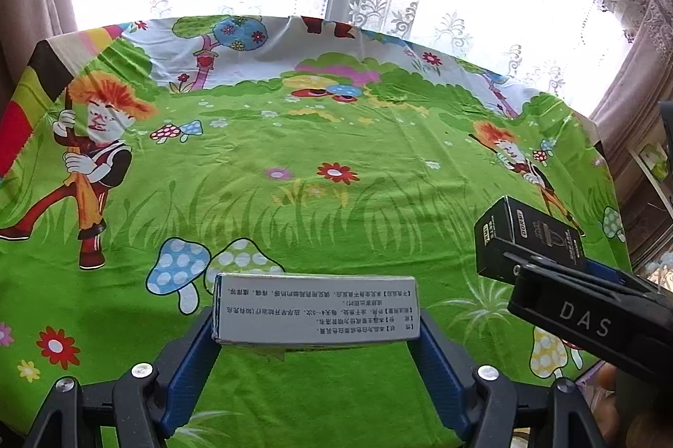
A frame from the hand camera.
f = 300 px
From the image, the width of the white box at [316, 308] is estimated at 1.0 inches.
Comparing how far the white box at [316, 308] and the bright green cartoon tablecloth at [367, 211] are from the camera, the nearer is the white box.
